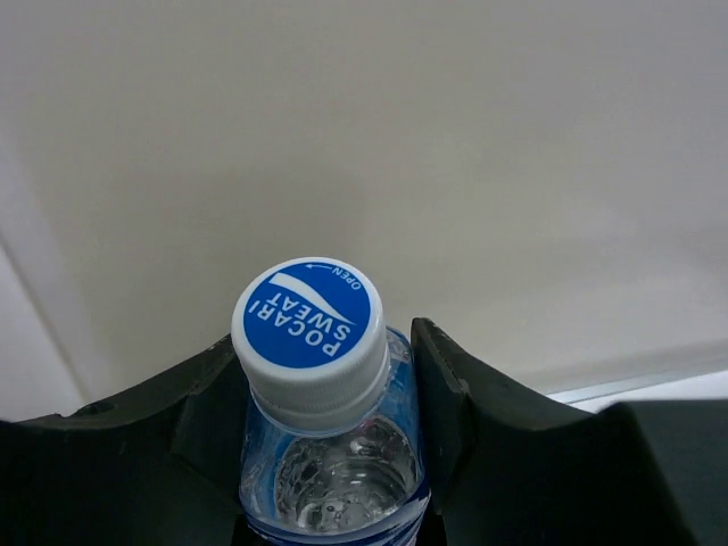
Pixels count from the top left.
Say the depth of the spot at (510, 504). I need it in inches.
approx. 2.5 in
Looking at this photo, what's the depth of the spot at (345, 121)? I need it in inches.
approx. 14.1 in
Tell me: the spot at (294, 72) or the spot at (446, 230), which is nearer the camera?
the spot at (294, 72)
Estimate the distance that separates the spot at (183, 311) and the spot at (164, 250). I need it in inches.
approx. 2.8 in
Need to know the nearer one: the spot at (559, 248) or the spot at (164, 250).
the spot at (164, 250)
Give the depth of the spot at (183, 311) relative to the camera. I need it in inches.
approx. 17.2 in
